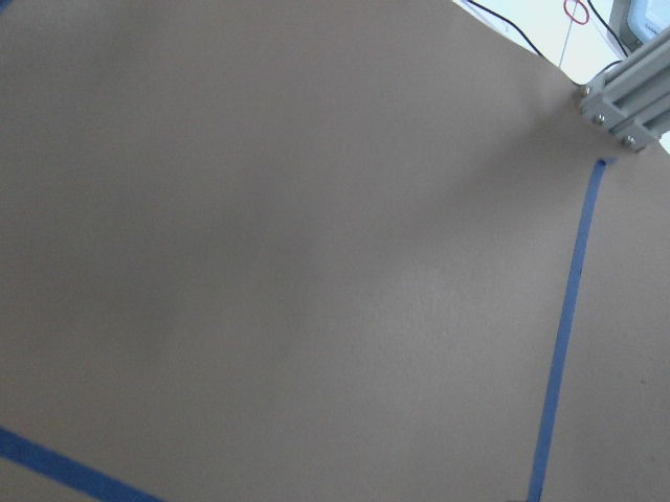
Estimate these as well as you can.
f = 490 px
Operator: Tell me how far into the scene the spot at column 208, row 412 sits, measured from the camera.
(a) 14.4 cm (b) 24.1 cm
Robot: b
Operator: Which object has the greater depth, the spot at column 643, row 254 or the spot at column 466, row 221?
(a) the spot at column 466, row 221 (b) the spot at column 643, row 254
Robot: b
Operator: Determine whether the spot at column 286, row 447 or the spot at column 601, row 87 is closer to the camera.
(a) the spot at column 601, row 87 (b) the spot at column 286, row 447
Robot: b
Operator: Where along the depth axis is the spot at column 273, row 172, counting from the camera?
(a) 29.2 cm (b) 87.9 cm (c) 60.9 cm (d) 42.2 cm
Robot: a
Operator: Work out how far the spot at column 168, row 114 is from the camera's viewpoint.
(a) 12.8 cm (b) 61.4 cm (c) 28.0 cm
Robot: c
